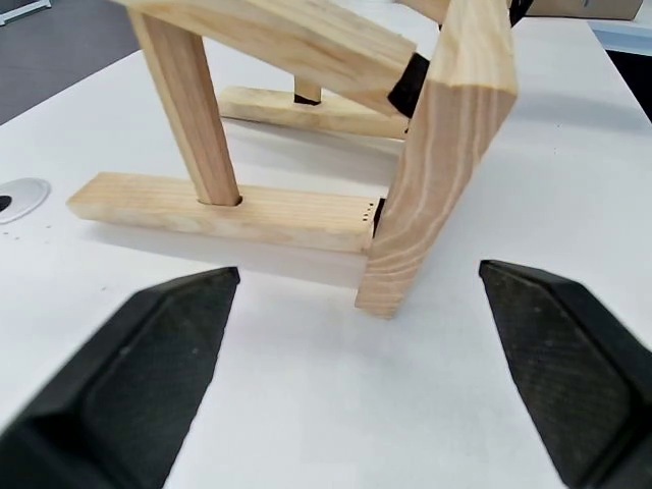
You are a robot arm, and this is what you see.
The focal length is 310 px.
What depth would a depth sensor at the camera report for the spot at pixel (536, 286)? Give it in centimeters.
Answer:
7 centimetres from the camera.
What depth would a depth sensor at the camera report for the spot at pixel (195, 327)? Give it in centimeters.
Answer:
8 centimetres from the camera.
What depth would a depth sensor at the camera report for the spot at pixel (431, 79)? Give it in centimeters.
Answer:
8 centimetres from the camera.
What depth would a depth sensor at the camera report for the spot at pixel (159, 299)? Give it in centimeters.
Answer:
7 centimetres from the camera.
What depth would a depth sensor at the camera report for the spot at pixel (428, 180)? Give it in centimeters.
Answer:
11 centimetres from the camera.
